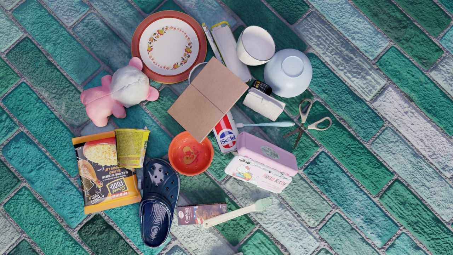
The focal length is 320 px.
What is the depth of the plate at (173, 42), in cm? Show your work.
Edge pixels: (130, 47), (206, 47)
Physical span ≈ 23.3 cm
Span in pixels = 206 - 130 = 76 px
Distance from the camera = focal length × physical span / span in pixels = 320 × 23.3 / 76 = 98.1 cm
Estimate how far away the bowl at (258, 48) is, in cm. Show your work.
Edge pixels: (256, 25), (256, 65)
Physical span ≈ 11.8 cm
Span in pixels = 65 - 25 = 40 px
Distance from the camera = focal length × physical span / span in pixels = 320 × 11.8 / 40 = 94.4 cm
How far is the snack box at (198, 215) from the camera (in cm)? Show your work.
Edge pixels: (177, 215), (226, 211)
Physical span ≈ 14.3 cm
Span in pixels = √((226 - 177)² + (215 - 211)²) = 49 px
Distance from the camera = focal length × physical span / span in pixels = 320 × 14.3 / 49 = 93.4 cm
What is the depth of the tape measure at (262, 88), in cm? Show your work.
Edge pixels: (252, 82), (272, 91)
Physical span ≈ 6.3 cm
Span in pixels = √((272 - 252)² + (91 - 82)²) = 22 px
Distance from the camera = focal length × physical span / span in pixels = 320 × 6.3 / 22 = 91.6 cm
